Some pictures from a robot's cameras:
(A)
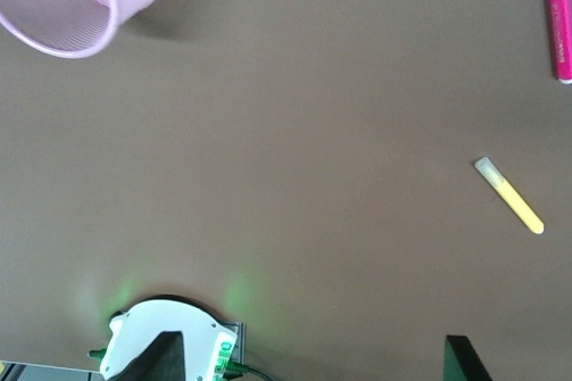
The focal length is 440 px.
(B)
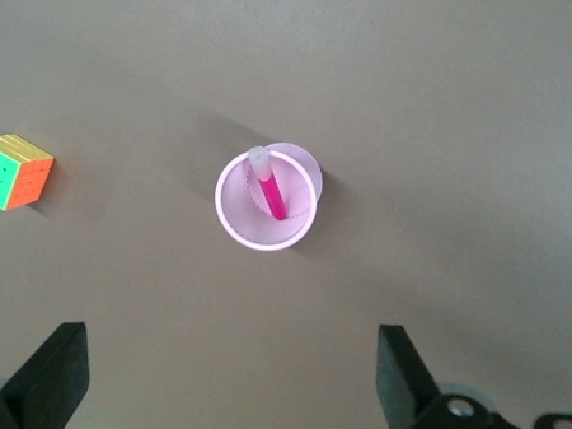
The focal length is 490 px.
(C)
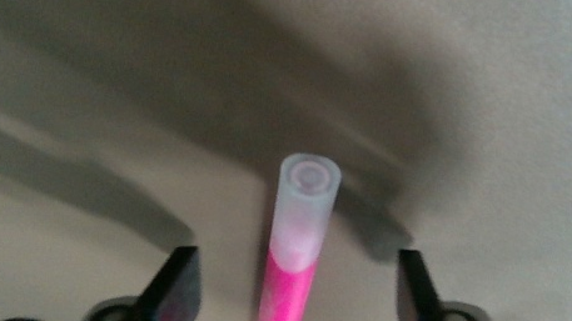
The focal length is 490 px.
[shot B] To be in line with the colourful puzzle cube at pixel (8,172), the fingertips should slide 26.4 cm to the left.
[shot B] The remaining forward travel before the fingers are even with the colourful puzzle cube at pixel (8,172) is 36.3 cm.
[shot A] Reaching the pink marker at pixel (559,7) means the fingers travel 19.1 cm to the right, 20.0 cm up and 21.8 cm forward.
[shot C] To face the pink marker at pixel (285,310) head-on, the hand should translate 0.4 cm to the left and 0.7 cm down.
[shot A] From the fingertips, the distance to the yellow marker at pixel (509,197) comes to 38.5 cm.
